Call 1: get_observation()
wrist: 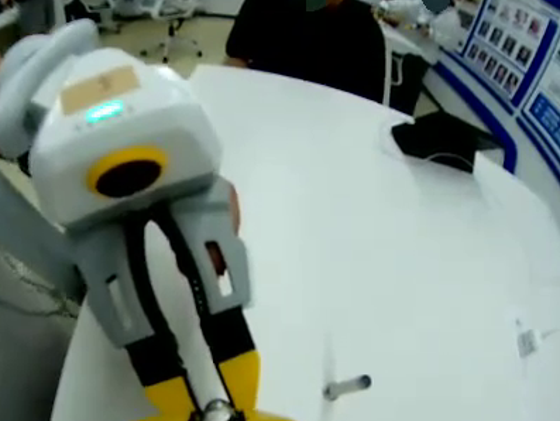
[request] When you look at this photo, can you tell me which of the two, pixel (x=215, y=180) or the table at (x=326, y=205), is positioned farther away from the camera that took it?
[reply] The table at (x=326, y=205).
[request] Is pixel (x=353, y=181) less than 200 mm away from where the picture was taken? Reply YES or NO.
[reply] NO.
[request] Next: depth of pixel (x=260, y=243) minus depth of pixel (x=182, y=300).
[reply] 61 mm.
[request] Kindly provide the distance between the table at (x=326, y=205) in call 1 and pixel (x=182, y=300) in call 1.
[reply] 205 mm.
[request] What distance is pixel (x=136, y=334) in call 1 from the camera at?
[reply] 113 mm.
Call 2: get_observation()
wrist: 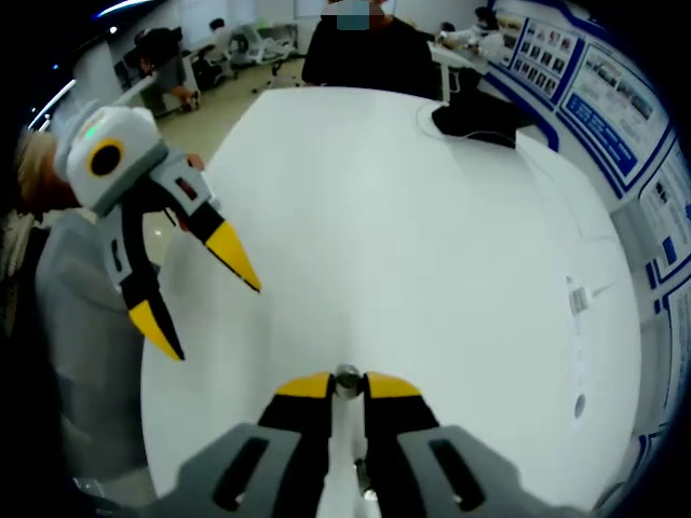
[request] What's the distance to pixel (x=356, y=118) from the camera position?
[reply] 354 mm.
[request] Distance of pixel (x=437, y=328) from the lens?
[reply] 203 mm.
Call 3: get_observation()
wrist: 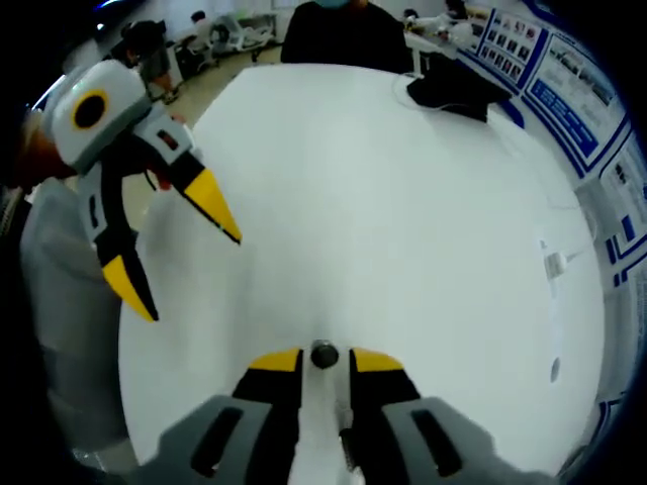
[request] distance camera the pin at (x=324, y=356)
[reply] 109 mm.
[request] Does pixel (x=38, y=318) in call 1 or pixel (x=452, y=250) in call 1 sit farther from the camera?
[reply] Pixel (x=452, y=250) in call 1.
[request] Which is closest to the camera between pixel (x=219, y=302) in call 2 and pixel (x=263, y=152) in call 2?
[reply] Pixel (x=219, y=302) in call 2.
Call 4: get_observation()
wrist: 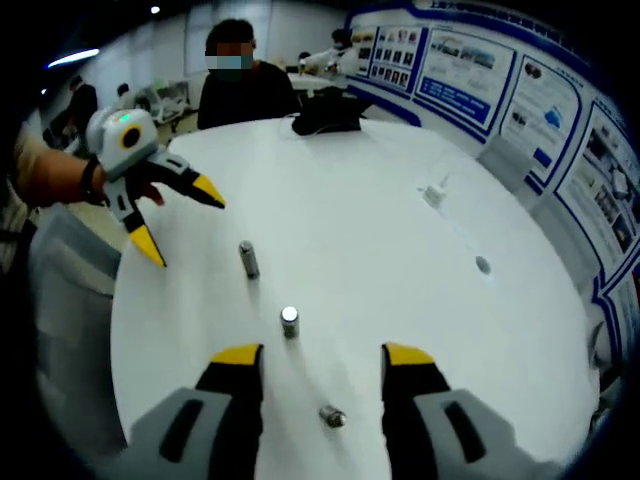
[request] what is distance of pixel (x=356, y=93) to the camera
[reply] 2965 mm.
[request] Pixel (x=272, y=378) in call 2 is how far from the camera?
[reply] 174 mm.
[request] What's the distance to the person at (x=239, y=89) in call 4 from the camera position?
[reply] 679 mm.
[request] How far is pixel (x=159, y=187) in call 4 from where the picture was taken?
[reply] 331 mm.
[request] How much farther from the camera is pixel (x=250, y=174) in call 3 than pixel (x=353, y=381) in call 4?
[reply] 42 mm.
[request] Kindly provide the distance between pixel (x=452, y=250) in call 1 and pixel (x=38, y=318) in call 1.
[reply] 534 mm.
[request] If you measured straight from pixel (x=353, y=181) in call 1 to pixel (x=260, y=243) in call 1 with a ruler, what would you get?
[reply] 181 mm.
